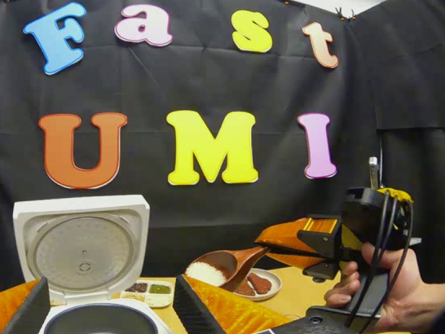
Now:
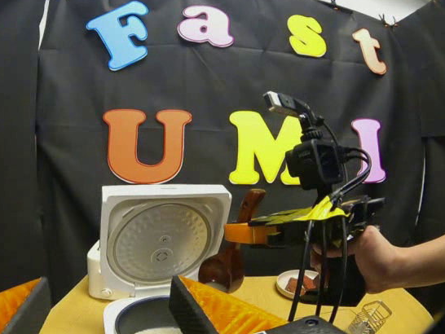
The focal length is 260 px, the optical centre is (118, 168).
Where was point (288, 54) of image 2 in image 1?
[230, 51]
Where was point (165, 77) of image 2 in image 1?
[101, 80]
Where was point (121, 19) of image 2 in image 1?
[59, 22]
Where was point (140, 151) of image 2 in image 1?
[76, 156]
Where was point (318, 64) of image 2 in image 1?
[262, 60]
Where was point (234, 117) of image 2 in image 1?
[171, 117]
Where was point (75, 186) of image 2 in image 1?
[14, 193]
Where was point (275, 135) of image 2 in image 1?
[214, 134]
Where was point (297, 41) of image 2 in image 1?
[240, 36]
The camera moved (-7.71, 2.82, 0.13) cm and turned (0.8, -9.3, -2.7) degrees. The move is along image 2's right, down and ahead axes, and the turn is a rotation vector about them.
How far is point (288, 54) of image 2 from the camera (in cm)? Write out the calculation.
In image 1: (230, 51)
Lens distortion: too large to triangulate
Estimated depth ~ 76.9 cm
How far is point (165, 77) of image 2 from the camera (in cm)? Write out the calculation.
In image 1: (101, 80)
Lens distortion: too large to triangulate
Estimated depth ~ 89.9 cm
